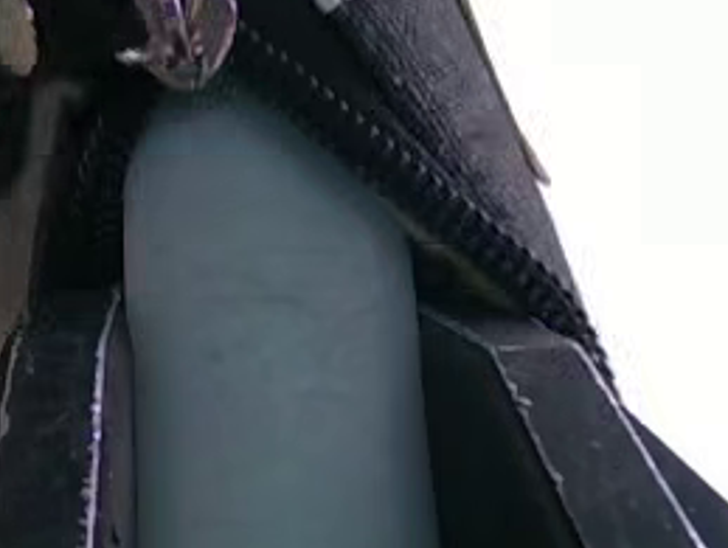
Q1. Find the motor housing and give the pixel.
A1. No motor housing in this image

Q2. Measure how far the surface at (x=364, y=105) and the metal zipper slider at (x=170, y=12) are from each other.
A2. 1.8 centimetres

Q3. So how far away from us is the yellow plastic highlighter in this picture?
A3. No yellow plastic highlighter visible

